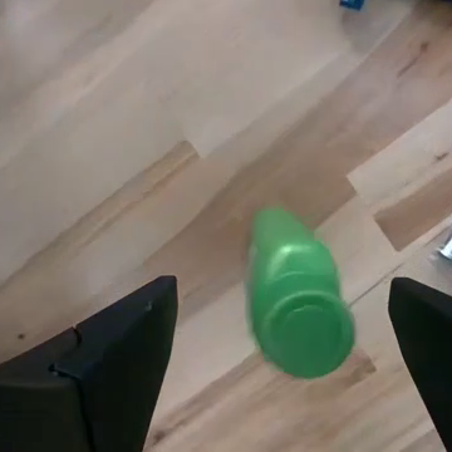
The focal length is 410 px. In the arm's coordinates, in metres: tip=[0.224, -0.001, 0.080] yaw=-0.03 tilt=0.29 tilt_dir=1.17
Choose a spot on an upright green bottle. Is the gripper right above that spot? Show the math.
Upright green bottle: at (298, 301)
Spot straight below the gripper: (284, 300)
Offset right in the picture ≈ 0.000 m
Offset up in the picture ≈ 0.004 m
Picture right, in the arm's axes = (cos(yaw), sin(yaw)) = (cos(-0.03), sin(-0.03)) = (1.000, -0.030)
Picture up, in the arm's axes = (-sin(yaw), cos(yaw)) = (0.030, 1.000)
Move = offset right × picture right + offset up × picture up = 0.000 × (1.000, -0.030) + 0.004 × (0.030, 1.000) = (0.000, 0.004) m
Target = tip + move = (0.224, -0.001) + (0.000, 0.004) = (0.224, 0.003) m
Length of the move = √(0.000² + 0.004²) = 0.004 m
Lined up (within 0.02 m)? 0.004 < 0.02, so yes
